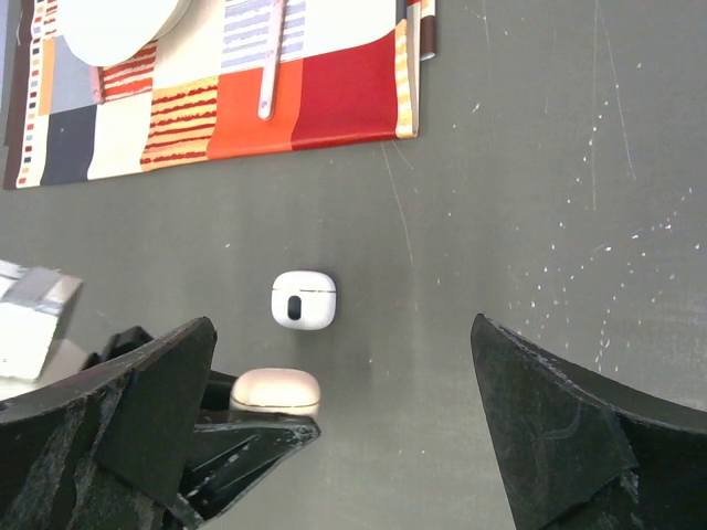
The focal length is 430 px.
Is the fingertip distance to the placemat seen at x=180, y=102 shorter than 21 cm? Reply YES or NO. NO
